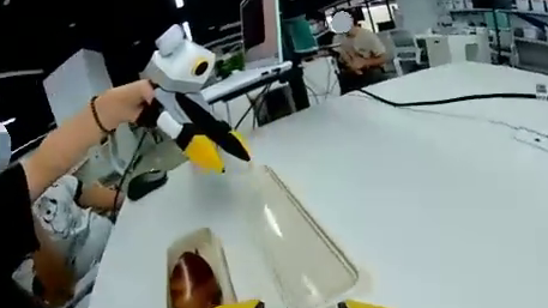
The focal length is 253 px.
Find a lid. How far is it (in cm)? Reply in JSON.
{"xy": [300, 247], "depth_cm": 20.9}
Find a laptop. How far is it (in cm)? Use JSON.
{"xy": [262, 16], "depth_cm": 51.4}
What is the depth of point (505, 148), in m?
0.234
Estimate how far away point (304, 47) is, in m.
1.563
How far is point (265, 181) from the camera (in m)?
0.329
